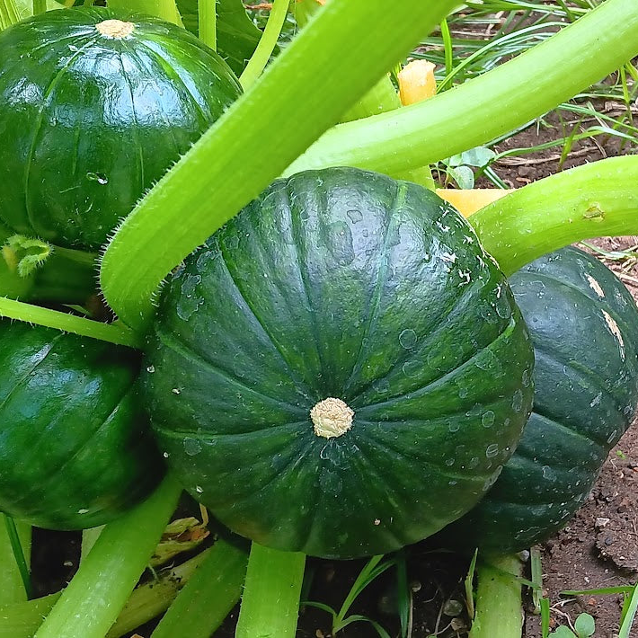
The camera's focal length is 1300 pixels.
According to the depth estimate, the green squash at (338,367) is 57.2 cm from the camera.
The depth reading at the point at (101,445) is 64.0 cm.
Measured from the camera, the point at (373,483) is 58.3 cm away.
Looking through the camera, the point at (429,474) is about 58.9 cm away.
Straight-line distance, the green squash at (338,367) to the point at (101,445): 14.0 cm.
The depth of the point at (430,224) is 60.3 cm.
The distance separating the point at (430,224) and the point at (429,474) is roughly 11.5 cm.
